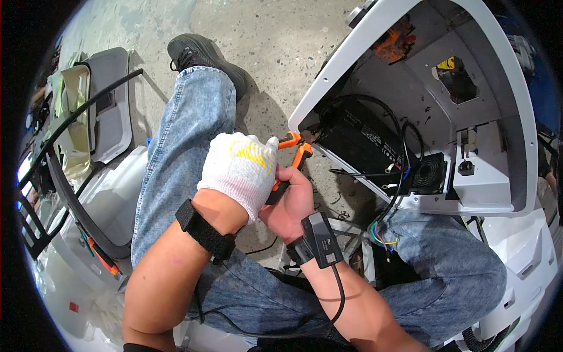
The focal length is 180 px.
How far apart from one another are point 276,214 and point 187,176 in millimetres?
150

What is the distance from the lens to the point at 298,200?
0.255 metres

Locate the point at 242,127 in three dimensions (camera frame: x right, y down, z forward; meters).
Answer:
(-0.148, -0.165, 0.483)

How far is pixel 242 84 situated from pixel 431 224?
21.45 inches

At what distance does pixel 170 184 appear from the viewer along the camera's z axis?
0.229 meters

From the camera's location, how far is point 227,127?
1.107 feet

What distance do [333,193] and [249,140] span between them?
1.379ft

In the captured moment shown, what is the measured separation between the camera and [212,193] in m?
0.156

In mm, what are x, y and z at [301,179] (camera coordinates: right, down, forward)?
(10, -8, 259)

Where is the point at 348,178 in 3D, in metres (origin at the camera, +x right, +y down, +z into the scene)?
(0.162, -0.022, 0.530)

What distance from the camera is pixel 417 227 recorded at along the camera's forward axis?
0.334 m

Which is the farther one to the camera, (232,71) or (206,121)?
(232,71)

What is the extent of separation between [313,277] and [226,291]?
0.434 ft

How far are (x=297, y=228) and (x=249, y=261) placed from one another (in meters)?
0.132

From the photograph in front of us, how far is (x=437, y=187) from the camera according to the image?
12.59 inches

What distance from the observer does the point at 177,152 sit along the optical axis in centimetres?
24.6

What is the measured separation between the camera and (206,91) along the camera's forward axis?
0.288 meters

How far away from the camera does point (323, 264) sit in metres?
0.204

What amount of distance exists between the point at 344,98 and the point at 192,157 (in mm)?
297
